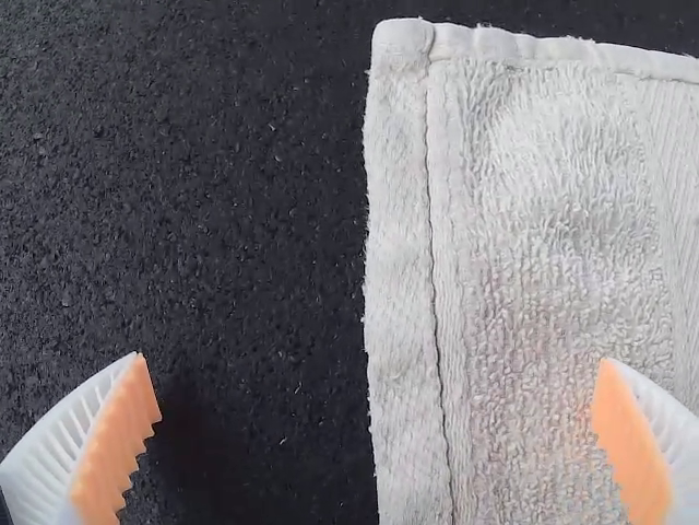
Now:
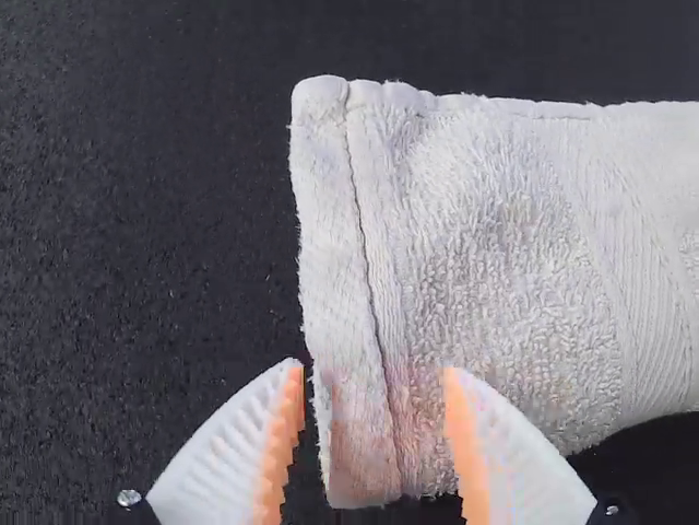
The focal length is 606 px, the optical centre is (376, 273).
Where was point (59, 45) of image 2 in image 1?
out of view
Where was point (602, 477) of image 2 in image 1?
out of view
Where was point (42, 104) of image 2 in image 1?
out of view
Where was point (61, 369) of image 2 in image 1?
out of view
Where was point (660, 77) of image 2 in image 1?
out of view
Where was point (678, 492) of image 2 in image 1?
out of view
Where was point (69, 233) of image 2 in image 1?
out of view
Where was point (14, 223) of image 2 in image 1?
out of view
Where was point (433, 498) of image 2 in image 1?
out of view
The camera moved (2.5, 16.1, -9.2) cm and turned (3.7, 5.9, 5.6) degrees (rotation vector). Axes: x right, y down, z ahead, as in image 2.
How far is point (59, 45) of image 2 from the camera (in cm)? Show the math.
In image 1: out of view, so can't triangulate
Estimated depth ≈ 18.1 cm
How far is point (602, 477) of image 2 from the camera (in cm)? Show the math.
In image 1: out of view, so can't triangulate
Estimated depth ≈ 14.6 cm
